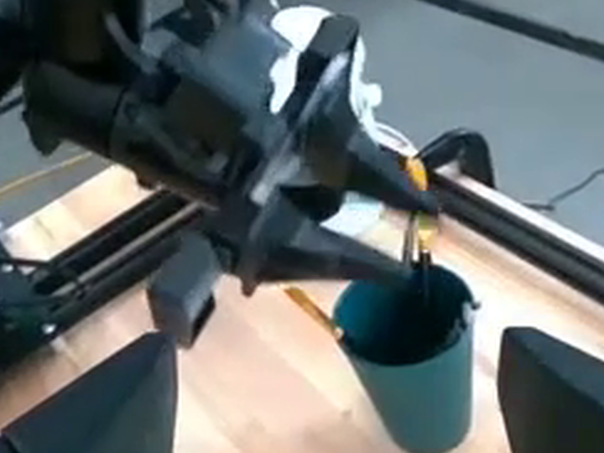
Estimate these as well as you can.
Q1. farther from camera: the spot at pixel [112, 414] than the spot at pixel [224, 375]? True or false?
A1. False.

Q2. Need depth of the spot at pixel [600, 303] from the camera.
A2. 56.3 cm.

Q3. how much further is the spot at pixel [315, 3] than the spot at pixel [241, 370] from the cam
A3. 229.5 cm.

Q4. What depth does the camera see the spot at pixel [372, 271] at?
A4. 37.5 cm.

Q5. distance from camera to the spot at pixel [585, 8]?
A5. 242.3 cm.

